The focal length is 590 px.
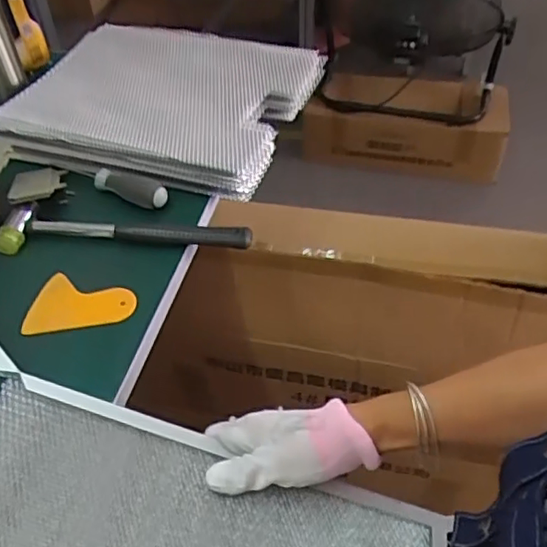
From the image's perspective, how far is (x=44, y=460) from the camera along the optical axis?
0.412 meters

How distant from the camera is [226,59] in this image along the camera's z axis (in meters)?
0.752

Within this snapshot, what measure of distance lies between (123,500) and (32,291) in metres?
0.249

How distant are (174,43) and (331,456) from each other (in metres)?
0.572

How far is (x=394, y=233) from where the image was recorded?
838mm

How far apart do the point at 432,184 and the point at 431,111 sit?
0.739ft

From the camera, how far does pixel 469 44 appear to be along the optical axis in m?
1.686

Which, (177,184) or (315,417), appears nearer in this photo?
(315,417)

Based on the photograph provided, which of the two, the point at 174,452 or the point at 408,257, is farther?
the point at 408,257

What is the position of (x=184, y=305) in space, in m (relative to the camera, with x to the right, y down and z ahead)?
(-0.105, 0.038, 0.689)

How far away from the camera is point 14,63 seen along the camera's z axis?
2.451 ft

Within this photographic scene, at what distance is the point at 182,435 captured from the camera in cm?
44.3

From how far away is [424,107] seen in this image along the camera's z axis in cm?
177.9

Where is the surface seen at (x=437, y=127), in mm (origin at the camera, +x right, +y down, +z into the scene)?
(466, -417, 1679)

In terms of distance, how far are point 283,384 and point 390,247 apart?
0.245 meters

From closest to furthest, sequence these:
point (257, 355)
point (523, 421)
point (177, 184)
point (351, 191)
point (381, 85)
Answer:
point (523, 421) → point (177, 184) → point (257, 355) → point (381, 85) → point (351, 191)

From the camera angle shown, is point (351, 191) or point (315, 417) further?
point (351, 191)

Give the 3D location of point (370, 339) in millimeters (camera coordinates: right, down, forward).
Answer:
(107, 73, 669)

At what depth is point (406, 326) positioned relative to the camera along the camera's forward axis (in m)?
0.645

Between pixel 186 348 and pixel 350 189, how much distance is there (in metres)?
1.226

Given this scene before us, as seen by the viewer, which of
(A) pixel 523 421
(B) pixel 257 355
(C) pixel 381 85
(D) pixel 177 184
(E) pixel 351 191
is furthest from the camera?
(E) pixel 351 191

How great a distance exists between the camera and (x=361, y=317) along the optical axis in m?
0.656

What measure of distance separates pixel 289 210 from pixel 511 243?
29.7cm
